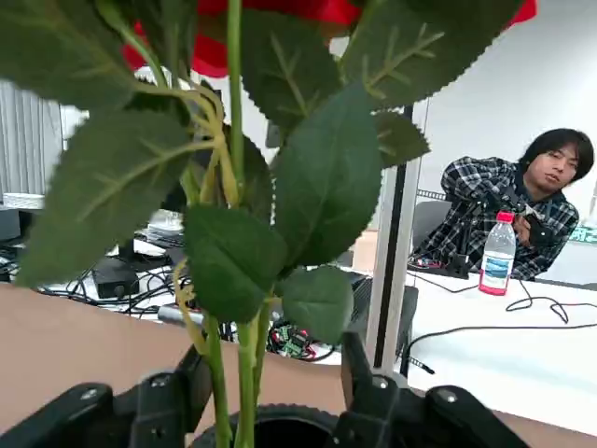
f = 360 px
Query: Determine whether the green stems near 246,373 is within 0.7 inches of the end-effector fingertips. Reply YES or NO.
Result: NO.
